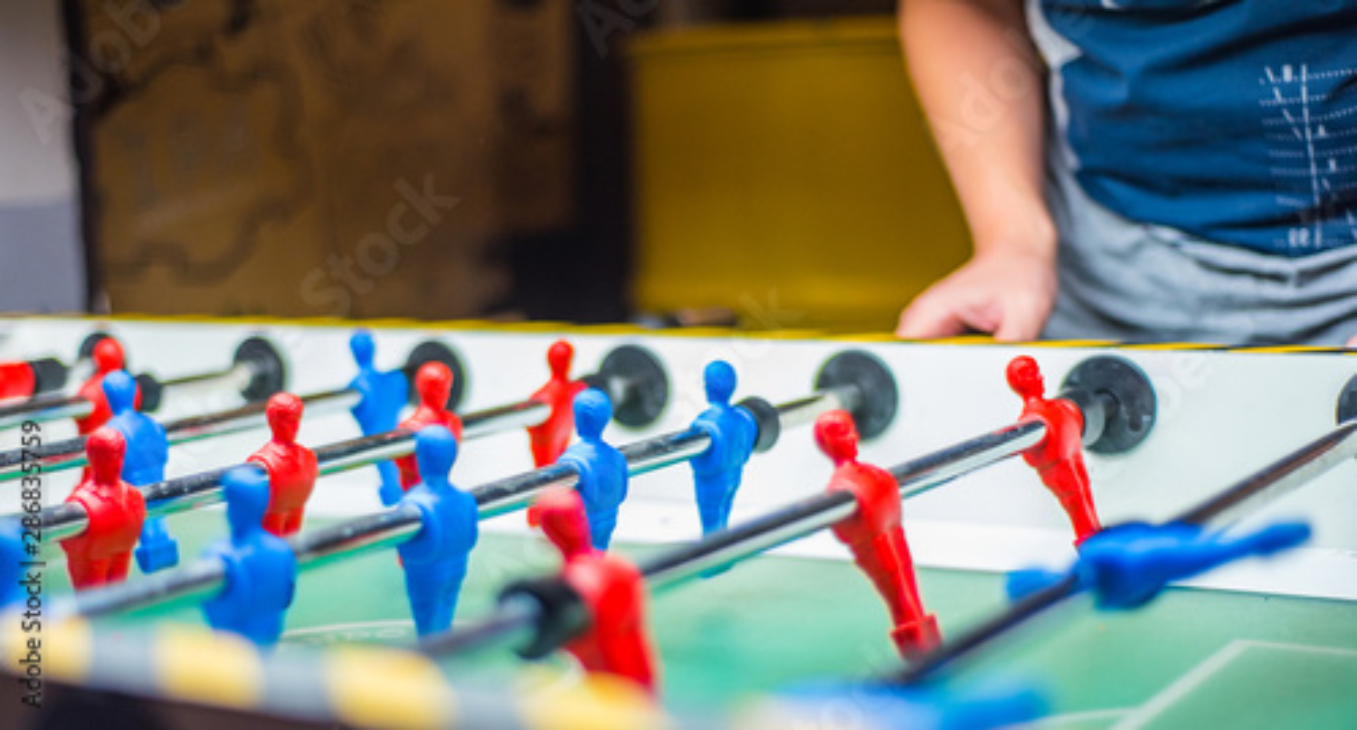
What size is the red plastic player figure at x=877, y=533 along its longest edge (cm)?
Around 11 centimetres, longest side.

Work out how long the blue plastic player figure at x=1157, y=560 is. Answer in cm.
Looks like 10 centimetres.

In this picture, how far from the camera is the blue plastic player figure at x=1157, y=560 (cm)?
The depth is 76 centimetres.

